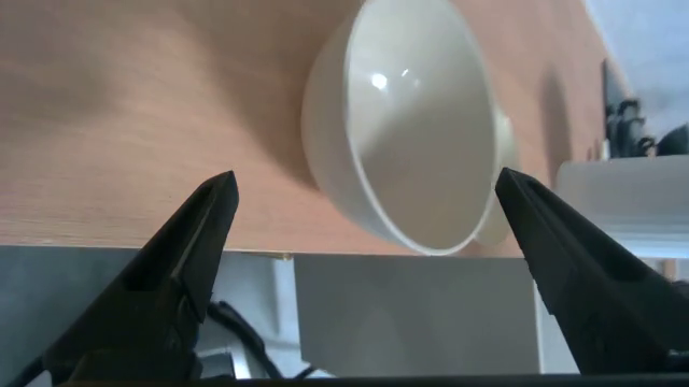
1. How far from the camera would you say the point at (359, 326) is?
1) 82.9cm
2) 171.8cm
1) 82.9cm
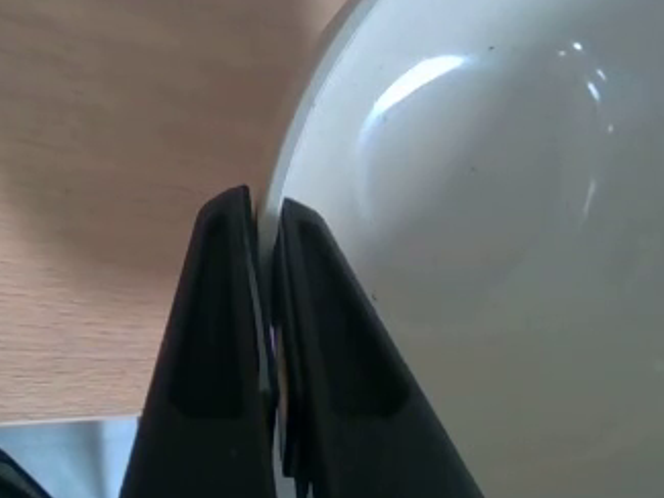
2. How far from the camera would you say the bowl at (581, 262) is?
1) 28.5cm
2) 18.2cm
2) 18.2cm
